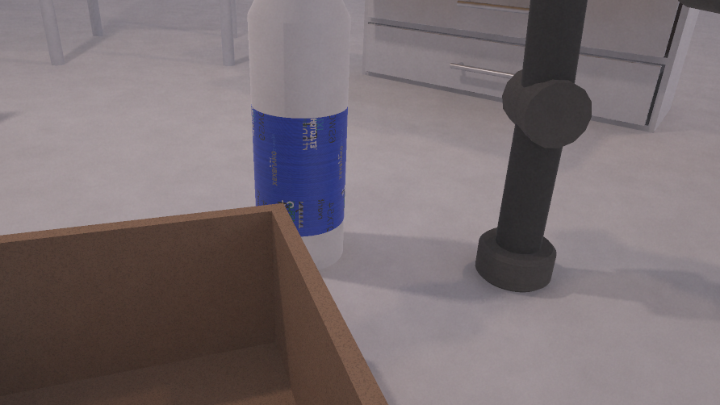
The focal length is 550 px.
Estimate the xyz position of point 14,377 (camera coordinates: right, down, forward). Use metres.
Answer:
(-0.235, 0.119, 0.375)

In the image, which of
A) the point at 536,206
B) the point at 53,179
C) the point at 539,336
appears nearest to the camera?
the point at 539,336

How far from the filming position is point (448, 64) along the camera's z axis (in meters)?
1.155

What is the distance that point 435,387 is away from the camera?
406mm

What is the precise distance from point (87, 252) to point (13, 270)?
43mm

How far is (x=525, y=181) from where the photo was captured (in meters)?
0.487

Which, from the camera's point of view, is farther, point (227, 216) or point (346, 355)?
point (227, 216)

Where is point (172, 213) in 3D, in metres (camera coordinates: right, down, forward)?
(-0.215, 0.013, 0.634)

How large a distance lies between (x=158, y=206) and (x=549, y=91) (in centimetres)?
45.0

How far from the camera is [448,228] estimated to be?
62.9cm

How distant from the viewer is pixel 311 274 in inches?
12.53

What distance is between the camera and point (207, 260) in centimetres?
38.8

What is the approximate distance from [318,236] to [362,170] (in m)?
0.264

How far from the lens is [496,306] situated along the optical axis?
49.9cm

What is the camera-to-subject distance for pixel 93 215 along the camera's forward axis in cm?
62.0

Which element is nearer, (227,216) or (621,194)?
(227,216)

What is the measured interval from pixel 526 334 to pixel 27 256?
1.236 ft

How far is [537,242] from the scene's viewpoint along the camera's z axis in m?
0.516

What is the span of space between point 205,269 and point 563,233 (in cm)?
41.8

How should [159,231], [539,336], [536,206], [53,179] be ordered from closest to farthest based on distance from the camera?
[159,231], [539,336], [536,206], [53,179]

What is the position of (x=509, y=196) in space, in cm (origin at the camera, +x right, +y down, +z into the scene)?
(13.6, -0.6, 50.3)

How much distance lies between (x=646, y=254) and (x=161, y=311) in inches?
19.45
